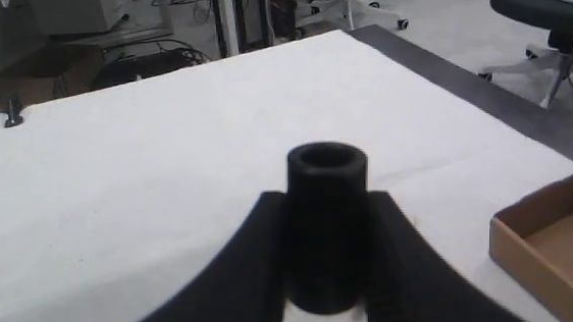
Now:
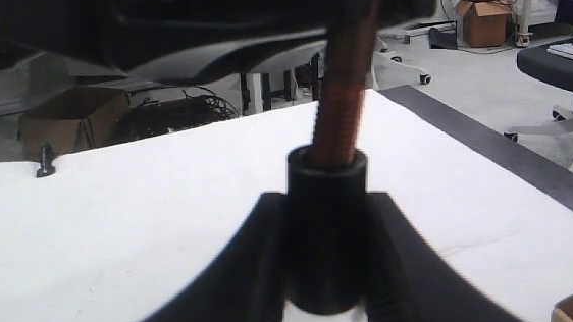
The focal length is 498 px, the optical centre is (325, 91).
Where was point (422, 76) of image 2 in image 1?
[400, 21]
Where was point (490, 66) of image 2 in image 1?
[467, 8]
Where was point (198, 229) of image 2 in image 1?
[165, 168]
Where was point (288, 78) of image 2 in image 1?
[265, 27]
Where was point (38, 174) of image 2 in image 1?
[6, 125]
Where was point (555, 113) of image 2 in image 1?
[528, 52]
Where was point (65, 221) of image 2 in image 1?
[35, 167]
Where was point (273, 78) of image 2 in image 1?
[250, 28]
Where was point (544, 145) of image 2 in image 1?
[518, 83]
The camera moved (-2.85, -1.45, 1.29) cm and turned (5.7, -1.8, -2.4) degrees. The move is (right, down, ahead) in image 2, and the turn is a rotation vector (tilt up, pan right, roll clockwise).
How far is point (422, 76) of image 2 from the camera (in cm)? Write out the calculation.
Match in image 1: (400, 21)
Lens distortion: small
With the camera's turn undone = (400, 21) rotated by (-5.7, 1.8, 2.4) degrees = (417, 74)
Disparity in x = 417 - 422 = -5 px, too small to triangulate
Estimated depth ≈ 297.6 cm
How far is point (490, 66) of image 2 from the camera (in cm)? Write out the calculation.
Match in image 1: (467, 8)
Lens distortion: small
With the camera's turn undone = (467, 8) rotated by (-5.7, 1.8, 2.4) degrees = (485, 64)
Disparity in x = 485 - 490 = -5 px, too small to triangulate
Estimated depth ≈ 314.6 cm
